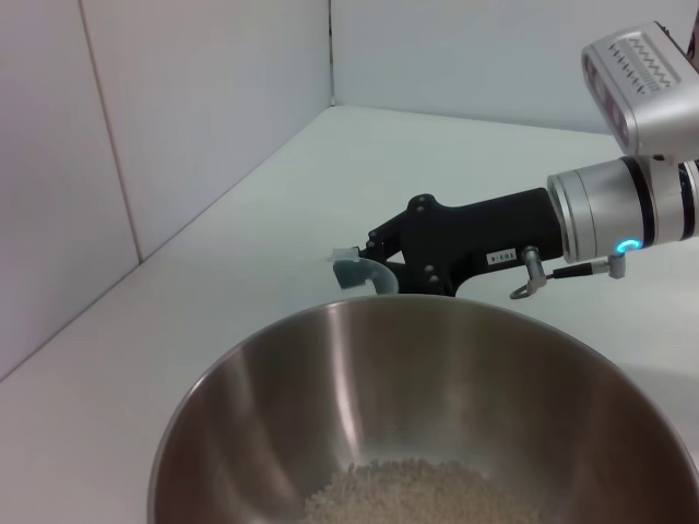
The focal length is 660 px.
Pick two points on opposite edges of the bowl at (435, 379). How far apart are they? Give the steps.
Physical size ≈ 20.9 cm
Opposite edges: (177, 409), (656, 409)
Size in the image = 656 − 177 = 479 px
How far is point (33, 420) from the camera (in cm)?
42.1
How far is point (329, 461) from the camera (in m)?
0.37
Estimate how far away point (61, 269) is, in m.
0.48
